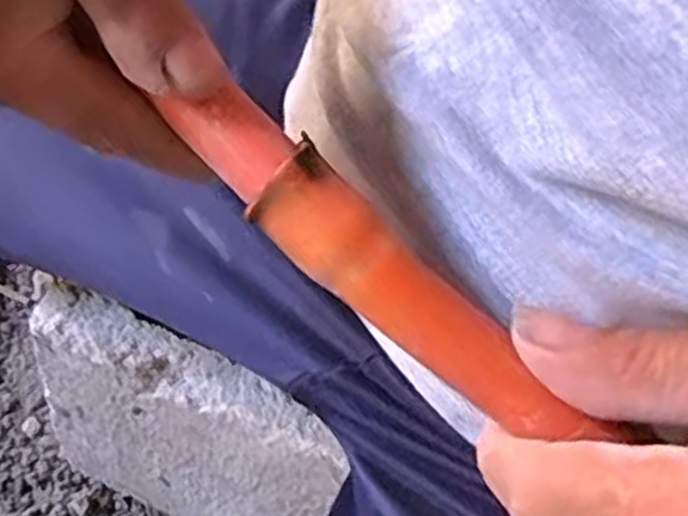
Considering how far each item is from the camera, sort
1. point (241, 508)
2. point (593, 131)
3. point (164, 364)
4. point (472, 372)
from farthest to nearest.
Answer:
point (241, 508)
point (164, 364)
point (472, 372)
point (593, 131)

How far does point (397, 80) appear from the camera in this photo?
232mm

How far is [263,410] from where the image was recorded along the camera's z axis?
43.4 centimetres

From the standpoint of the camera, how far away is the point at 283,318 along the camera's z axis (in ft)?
1.010

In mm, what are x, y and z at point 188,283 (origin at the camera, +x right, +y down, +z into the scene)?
(-59, 10, 312)

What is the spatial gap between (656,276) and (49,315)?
1.096ft

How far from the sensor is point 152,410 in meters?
0.470

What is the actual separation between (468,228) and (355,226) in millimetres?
39

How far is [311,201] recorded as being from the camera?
0.207 meters

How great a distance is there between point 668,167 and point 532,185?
38mm

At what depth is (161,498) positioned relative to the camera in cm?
56.0

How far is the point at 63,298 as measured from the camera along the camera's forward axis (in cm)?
44.8

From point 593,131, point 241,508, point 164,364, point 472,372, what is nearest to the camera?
point 593,131

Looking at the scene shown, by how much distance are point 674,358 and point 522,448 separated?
1.58 inches

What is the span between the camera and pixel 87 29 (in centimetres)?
21.1

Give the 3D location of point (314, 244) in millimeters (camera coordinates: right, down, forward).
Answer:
(-8, -3, 208)

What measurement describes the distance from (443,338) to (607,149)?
0.058 metres

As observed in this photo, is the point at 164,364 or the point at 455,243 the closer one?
the point at 455,243

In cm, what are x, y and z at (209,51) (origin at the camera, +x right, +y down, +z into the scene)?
(-3.3, -5.1, 20.6)

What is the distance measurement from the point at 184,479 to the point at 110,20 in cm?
38.1

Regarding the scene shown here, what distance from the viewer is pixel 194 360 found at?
440 mm

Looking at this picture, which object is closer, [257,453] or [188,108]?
[188,108]
